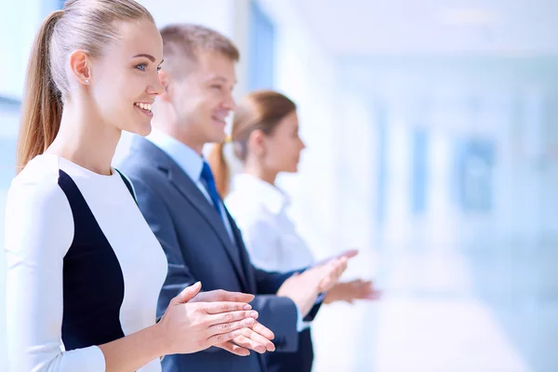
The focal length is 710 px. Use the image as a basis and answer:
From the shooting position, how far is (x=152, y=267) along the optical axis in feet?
4.25

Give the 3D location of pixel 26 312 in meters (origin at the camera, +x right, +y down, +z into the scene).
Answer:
(-0.38, 0.19, 1.06)

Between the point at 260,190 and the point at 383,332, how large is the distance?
410 centimetres

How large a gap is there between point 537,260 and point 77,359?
12.3 m

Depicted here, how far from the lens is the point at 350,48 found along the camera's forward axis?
12.6 meters

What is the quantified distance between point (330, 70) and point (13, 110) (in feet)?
38.0

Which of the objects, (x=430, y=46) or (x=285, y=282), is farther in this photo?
(x=430, y=46)

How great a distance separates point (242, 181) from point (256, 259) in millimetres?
399

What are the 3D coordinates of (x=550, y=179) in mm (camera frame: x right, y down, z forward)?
(5267, -117, 13758)

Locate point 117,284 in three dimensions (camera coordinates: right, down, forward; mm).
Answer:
(-275, 167, 1206)

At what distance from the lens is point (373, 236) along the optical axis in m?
14.4

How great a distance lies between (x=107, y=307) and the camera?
3.95 feet

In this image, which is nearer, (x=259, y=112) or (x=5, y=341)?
(x=5, y=341)

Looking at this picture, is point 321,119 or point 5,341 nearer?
point 5,341

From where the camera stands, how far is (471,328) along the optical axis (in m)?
6.55

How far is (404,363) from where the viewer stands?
5133mm

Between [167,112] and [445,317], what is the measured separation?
5753 mm

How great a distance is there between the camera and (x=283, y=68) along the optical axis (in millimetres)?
10680

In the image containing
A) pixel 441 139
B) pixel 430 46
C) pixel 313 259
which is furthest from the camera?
pixel 441 139

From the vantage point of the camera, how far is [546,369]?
504cm

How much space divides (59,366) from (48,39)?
0.59m

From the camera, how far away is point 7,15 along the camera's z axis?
2035mm

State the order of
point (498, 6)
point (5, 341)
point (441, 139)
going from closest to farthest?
point (5, 341)
point (498, 6)
point (441, 139)
